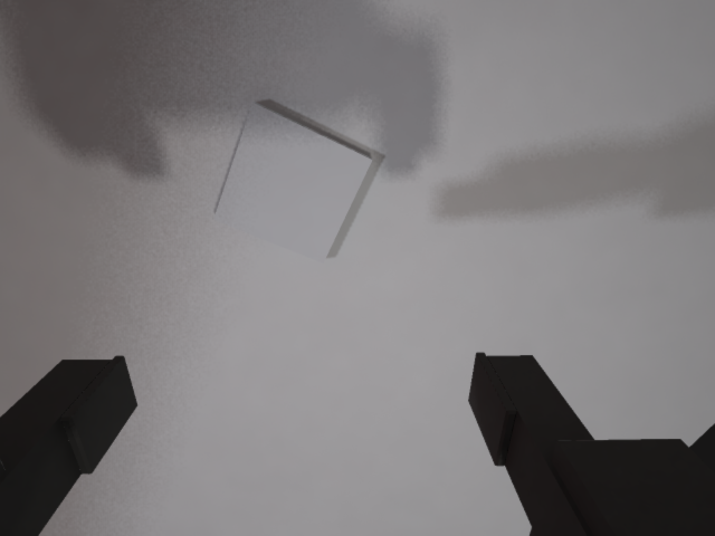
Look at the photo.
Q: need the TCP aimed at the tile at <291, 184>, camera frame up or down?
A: Per the wrist feed, pointing the jaws at the tile at <291, 184> needs a move up.
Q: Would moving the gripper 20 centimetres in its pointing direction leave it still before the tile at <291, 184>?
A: nope
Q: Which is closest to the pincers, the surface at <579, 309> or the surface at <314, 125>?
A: From the fingertips, the nearer of the surface at <579, 309> and the surface at <314, 125> is the surface at <314, 125>.
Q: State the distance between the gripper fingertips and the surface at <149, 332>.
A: Measured at the fingertips, my distance to the surface at <149, 332> is 14.1 centimetres.
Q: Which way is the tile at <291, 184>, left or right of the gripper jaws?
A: Relative to my fingers, the tile at <291, 184> is on my left.
